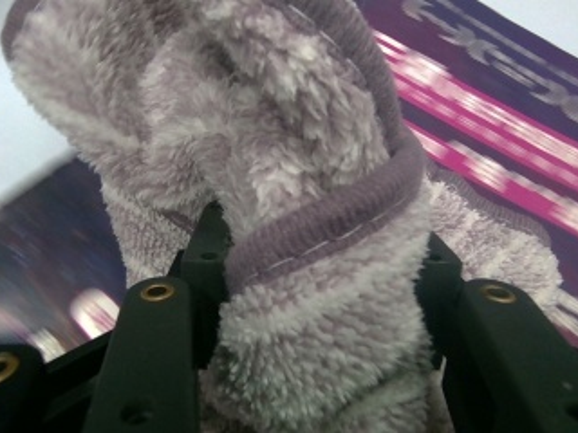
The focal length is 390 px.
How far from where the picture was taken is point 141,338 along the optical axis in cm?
5.7

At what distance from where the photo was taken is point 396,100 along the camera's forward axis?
0.078m

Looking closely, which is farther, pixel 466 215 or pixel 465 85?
pixel 465 85

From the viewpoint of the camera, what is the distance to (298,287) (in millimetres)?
67

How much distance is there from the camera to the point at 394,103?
3.04 inches

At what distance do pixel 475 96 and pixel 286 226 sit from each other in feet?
0.403

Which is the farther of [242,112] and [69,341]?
[69,341]

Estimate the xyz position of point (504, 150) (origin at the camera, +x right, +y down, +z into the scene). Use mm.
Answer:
(78, -24, 144)

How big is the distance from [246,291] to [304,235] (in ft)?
0.047

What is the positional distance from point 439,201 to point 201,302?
0.225 feet

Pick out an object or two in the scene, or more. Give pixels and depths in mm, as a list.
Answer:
- magazine (540, 116): 153 mm
- fluffy cloth (279, 181): 72 mm

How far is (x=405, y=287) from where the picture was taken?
72 millimetres

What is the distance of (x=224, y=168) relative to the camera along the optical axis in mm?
80

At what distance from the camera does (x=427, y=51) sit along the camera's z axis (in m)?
0.163

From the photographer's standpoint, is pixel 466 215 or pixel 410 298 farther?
pixel 466 215

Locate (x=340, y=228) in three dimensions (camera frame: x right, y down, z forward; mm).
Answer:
(9, 2, 70)

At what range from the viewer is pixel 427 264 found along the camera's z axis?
0.074 metres
